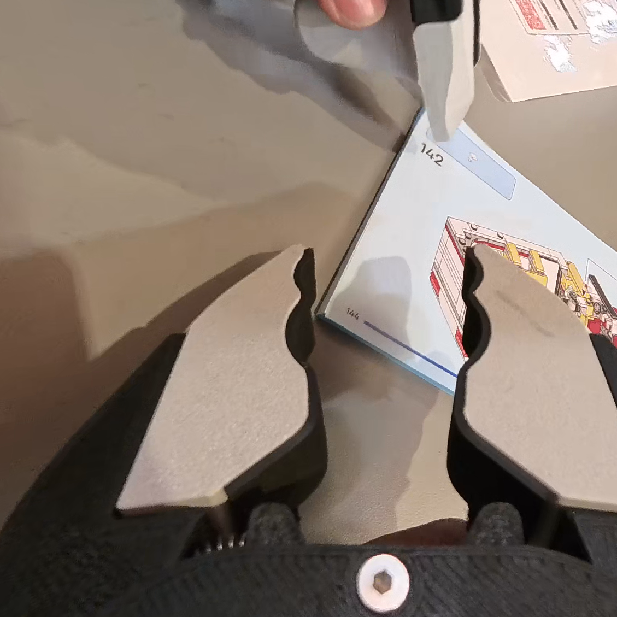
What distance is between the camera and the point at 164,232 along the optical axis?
5.82 inches

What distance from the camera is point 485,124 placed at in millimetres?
218

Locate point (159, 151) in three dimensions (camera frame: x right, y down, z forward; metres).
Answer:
(-0.047, -0.052, 0.154)

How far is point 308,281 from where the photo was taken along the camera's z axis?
0.396 ft

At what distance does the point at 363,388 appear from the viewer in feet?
0.511

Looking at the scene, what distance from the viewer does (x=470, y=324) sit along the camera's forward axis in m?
0.099

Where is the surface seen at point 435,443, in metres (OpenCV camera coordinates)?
(0.048, 0.049, 0.159)

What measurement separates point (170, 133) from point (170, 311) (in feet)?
0.204

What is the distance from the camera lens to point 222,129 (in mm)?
164

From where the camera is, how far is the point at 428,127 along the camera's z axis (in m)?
0.197

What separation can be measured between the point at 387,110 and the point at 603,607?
19.6cm

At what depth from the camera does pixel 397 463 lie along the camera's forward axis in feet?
0.501

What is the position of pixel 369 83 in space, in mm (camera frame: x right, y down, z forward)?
(29, -105, 196)

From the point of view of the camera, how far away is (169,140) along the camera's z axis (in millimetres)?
156
